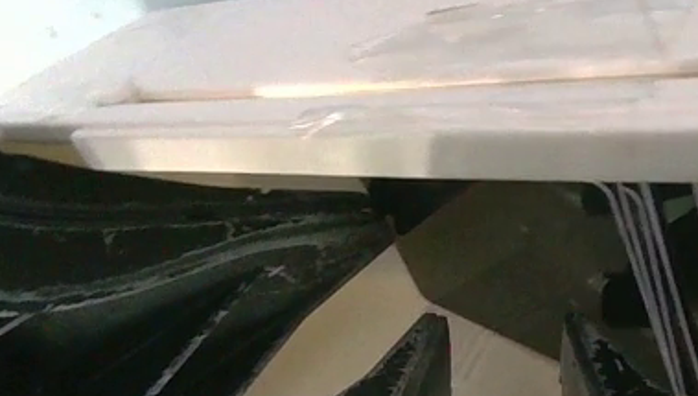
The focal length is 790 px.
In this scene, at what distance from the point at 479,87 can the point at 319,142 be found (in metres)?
0.02

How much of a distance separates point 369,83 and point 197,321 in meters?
0.07

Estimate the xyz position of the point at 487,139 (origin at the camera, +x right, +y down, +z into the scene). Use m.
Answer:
(0.016, -0.007, 0.087)

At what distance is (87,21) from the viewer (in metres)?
0.23

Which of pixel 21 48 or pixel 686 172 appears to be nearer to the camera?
pixel 686 172

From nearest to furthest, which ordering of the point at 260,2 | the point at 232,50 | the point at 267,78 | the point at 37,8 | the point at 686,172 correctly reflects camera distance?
the point at 686,172 < the point at 267,78 < the point at 232,50 < the point at 260,2 < the point at 37,8

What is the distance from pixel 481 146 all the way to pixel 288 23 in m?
0.08

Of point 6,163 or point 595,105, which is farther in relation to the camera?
point 6,163

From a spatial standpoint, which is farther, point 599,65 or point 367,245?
point 367,245

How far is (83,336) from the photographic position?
0.15 m

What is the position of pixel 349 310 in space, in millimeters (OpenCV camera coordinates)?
(1, 30, 215)

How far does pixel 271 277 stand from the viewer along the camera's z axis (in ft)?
0.58

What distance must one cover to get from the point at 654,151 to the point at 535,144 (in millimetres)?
13

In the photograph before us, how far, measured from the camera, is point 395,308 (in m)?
0.21

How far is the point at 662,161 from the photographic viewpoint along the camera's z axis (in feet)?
0.24

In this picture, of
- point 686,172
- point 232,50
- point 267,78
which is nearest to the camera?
point 686,172

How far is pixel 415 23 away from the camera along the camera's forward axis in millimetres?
130

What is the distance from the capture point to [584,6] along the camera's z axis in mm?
109

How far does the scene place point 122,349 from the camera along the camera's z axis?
0.524 ft

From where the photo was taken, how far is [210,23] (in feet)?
0.59

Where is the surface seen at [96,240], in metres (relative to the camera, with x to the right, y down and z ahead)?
(-0.043, 0.008, 0.150)

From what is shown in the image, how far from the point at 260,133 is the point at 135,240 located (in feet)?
0.17

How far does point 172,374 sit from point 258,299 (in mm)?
23
